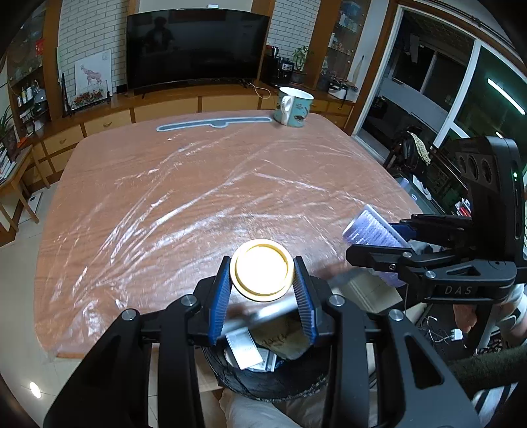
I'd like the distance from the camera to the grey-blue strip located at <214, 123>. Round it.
The camera is 40 centimeters from the grey-blue strip located at <214, 123>.
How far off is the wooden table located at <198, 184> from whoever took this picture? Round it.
Maybe 27 centimeters.
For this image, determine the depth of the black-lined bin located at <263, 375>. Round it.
The camera is 31 centimeters from the black-lined bin located at <263, 375>.
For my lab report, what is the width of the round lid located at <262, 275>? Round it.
Around 3 centimeters, I'd say.
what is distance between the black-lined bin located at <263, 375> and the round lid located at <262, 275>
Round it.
It comes to 36 centimeters.
